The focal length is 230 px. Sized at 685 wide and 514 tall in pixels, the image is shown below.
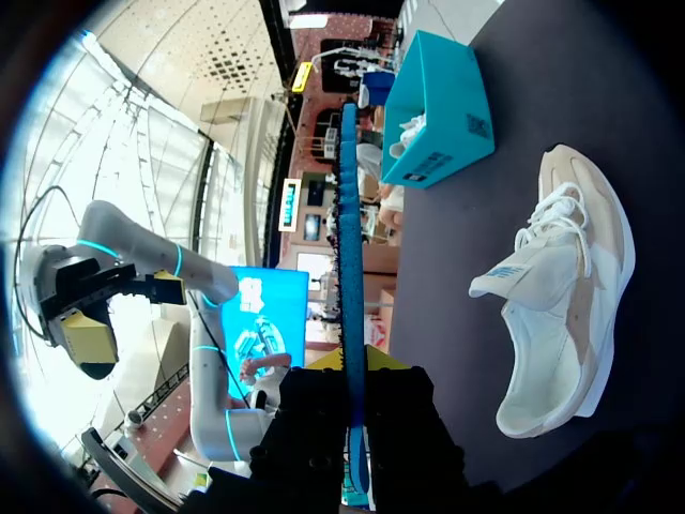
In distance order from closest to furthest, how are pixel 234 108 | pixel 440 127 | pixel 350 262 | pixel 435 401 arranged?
pixel 350 262 < pixel 440 127 < pixel 435 401 < pixel 234 108

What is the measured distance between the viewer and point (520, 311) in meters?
0.16

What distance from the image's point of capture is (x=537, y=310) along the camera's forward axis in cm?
9.4

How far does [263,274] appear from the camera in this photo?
4.896 ft

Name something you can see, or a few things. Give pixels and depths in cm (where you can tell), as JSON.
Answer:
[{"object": "shoe", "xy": [557, 301]}, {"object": "insole", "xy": [350, 214], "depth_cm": 6.3}]

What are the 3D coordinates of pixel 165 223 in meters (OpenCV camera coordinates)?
(-4.657, -0.974, 3.936)

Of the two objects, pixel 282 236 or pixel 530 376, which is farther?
pixel 282 236

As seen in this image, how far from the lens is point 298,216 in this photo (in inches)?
276.20

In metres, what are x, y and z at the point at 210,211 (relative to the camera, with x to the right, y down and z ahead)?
(-4.138, -1.462, 5.264)

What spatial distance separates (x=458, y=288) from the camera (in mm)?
444

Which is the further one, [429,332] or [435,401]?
[429,332]

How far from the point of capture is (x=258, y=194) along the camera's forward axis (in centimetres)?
654.9

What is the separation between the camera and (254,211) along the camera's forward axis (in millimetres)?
6129

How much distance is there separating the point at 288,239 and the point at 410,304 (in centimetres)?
678.4

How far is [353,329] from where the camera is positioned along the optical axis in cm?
6.2

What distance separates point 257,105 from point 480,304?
730.2 centimetres

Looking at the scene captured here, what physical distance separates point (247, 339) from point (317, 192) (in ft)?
20.73

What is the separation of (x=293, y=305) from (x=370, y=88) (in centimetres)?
316.2
